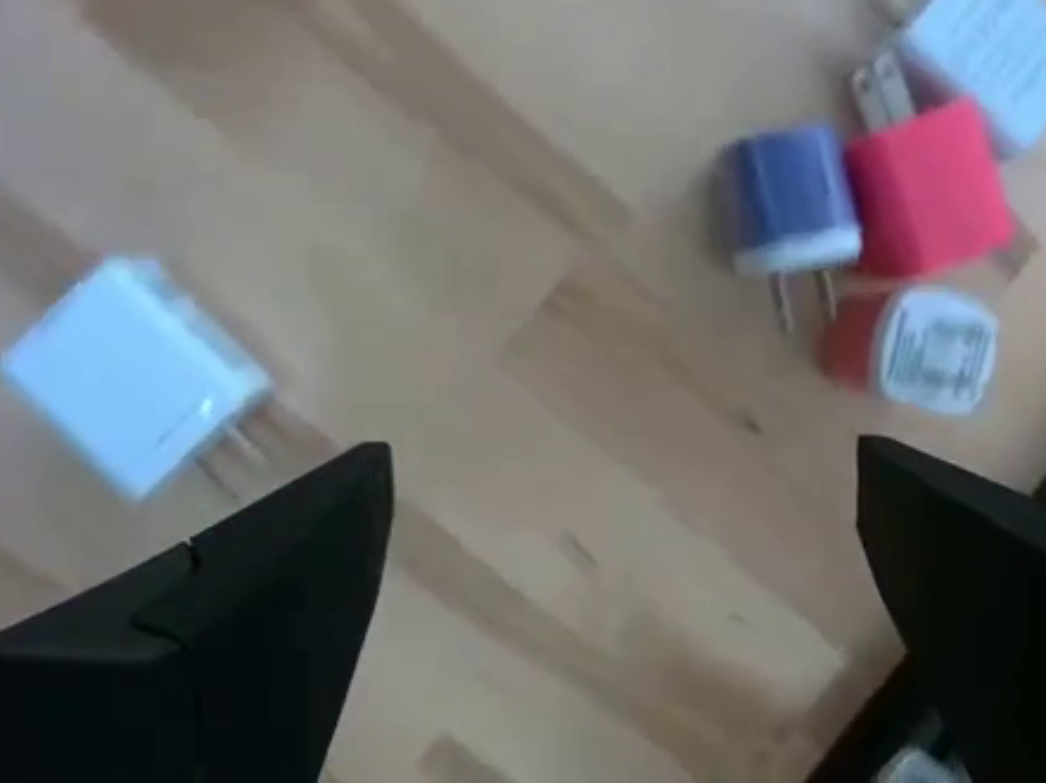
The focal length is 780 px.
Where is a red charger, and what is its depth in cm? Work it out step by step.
Pixel: (923, 169)
Endpoints: (847, 171), (992, 151)
Size in pixels = sqrt((992 - 847)^2 + (171 - 151)^2) = 146 px
Actual size: about 3.6 cm
Depth = focal length * actual size / size in pixels = 780 * 3.6 / 146 = 19.2 cm
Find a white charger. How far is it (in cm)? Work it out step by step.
Pixel: (129, 368)
Endpoints: (60, 300), (208, 447)
Size in pixels = sqrt((208 - 60)^2 + (447 - 300)^2) = 209 px
Actual size: about 4.6 cm
Depth = focal length * actual size / size in pixels = 780 * 4.6 / 209 = 17.2 cm
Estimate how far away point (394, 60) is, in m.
0.205
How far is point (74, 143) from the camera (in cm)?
19.6
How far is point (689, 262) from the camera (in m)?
0.218
